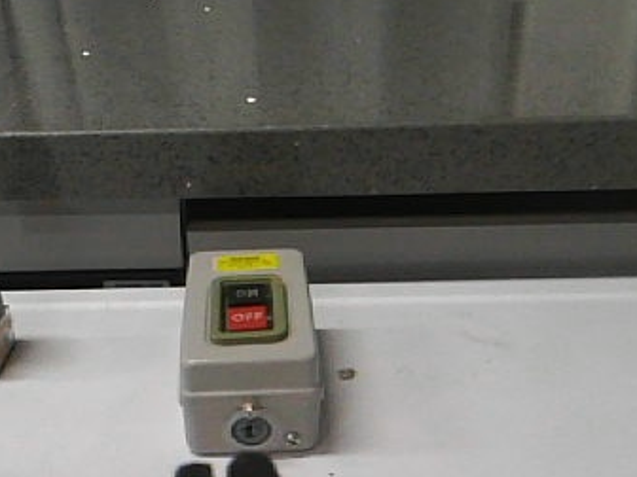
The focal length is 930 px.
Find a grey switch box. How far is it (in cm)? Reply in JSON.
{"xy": [249, 343], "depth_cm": 38.5}
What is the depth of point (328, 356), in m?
0.466
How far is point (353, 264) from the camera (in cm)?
53.5
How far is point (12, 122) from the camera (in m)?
0.507
